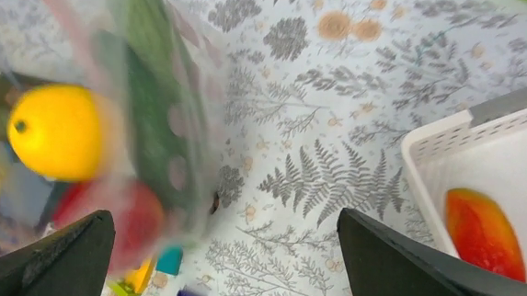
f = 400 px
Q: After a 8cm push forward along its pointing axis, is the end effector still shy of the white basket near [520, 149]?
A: Yes
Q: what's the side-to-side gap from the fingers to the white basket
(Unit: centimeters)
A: 29.2 right
